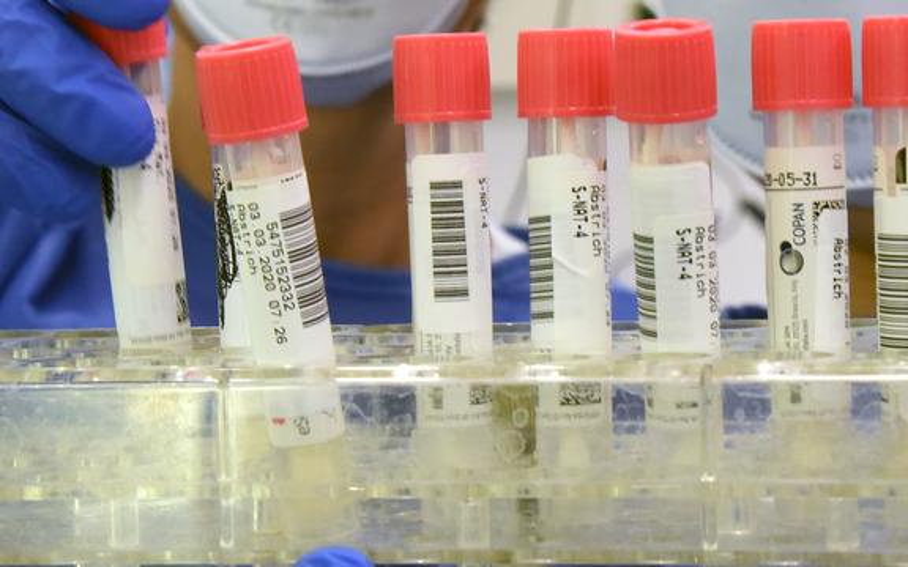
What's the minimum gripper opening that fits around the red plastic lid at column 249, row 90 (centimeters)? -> About 1.9 cm.
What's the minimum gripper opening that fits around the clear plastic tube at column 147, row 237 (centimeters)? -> About 1.4 cm.
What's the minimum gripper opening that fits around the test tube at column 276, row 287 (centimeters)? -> About 1.8 cm.
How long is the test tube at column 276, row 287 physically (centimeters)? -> About 9.5 cm.
